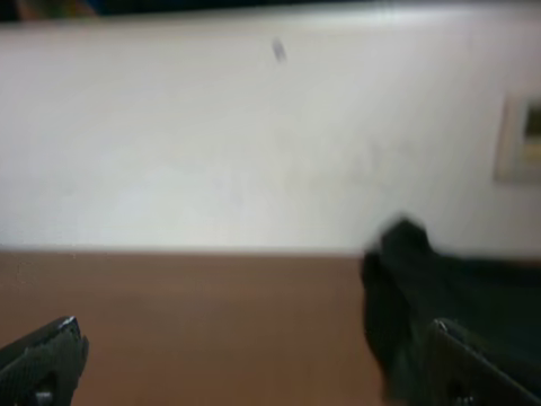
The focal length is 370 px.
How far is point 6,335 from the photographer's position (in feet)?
1.44

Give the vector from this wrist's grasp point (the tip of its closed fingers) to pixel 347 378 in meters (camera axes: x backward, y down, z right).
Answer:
(-0.277, 0.142, 0.082)

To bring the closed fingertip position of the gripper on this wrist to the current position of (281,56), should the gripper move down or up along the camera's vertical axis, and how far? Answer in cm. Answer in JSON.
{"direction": "up", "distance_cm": 25.2}

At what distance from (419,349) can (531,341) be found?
0.12m

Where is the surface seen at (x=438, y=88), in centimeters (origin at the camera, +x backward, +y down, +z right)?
(-54.8, -16.9, 24.7)

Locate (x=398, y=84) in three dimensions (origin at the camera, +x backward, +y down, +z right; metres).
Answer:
(-0.549, -0.176, 0.189)

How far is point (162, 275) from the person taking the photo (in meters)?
0.58

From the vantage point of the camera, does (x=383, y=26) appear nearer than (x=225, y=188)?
Yes

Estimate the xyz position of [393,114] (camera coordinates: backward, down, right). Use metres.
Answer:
(-0.564, -0.135, 0.187)

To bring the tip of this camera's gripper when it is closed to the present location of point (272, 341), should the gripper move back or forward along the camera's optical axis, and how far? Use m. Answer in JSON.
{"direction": "forward", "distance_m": 0.332}

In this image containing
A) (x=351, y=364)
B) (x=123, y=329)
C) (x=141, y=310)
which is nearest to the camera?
(x=351, y=364)

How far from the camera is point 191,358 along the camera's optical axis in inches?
15.74

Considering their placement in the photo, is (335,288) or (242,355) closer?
(242,355)

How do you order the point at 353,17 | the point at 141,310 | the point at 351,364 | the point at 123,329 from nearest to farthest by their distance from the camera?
the point at 351,364 → the point at 123,329 → the point at 141,310 → the point at 353,17

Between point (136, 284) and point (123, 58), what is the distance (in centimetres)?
35.3

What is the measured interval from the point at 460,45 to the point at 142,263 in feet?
1.95

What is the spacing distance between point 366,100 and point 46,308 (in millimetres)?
552

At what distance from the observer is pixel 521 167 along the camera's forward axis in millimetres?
574

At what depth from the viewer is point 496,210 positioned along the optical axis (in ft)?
1.99

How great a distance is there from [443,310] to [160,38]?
544 mm

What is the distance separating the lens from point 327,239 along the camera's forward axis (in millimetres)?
644

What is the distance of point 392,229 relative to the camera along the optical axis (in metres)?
0.61

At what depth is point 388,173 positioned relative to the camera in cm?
59.6

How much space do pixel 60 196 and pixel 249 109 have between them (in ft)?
1.25

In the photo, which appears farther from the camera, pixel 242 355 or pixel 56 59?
pixel 56 59

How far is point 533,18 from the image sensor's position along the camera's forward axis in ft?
1.67

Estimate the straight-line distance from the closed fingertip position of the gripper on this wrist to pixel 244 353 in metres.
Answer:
0.34
